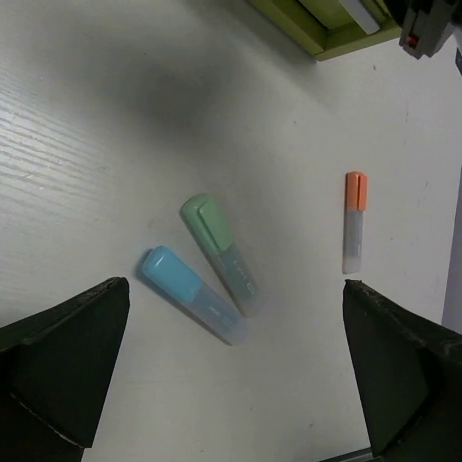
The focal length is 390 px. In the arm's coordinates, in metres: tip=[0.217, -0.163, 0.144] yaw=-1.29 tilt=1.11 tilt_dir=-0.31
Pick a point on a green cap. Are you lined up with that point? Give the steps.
Green cap: at (207, 224)
Spot straight below the gripper: (78, 264)
Gap right in the picture ≈ 0.089 m
Gap up in the picture ≈ 0.024 m
Picture right, in the arm's axes = (cos(yaw), sin(yaw)) = (cos(-1.29), sin(-1.29)) = (0.277, -0.961)
Picture up, in the arm's axes = (-sin(yaw), cos(yaw)) = (0.961, 0.277)
Move = gap right * picture right + gap up * picture up = 0.089 * (0.277, -0.961) + 0.024 * (0.961, 0.277) = (0.048, -0.079) m
Goal = tip + move = (0.217, -0.163) + (0.048, -0.079) = (0.265, -0.242) m
Length of the move = sqrt(0.048^2 + (-0.079)^2) = 0.092 m
Lined up (within 0.02 m)? 0.092 >= 0.02, so no
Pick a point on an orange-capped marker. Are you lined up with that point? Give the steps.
Orange-capped marker: at (356, 179)
Spot straight below the gripper: (78, 264)
Gap right in the picture ≈ 0.311 m
Gap up in the picture ≈ 0.077 m
Picture right, in the arm's axes = (cos(yaw), sin(yaw)) = (cos(-1.29), sin(-1.29)) = (0.277, -0.961)
Picture up, in the arm's axes = (-sin(yaw), cos(yaw)) = (0.961, 0.277)
Move = gap right * picture right + gap up * picture up = 0.311 * (0.277, -0.961) + 0.077 * (0.961, 0.277) = (0.160, -0.278) m
Goal = tip + move = (0.217, -0.163) + (0.160, -0.278) = (0.377, -0.441) m
Length of the move = sqrt(0.160^2 + (-0.278)^2) = 0.321 m
Lined up (within 0.02 m)? 0.321 >= 0.02, so no
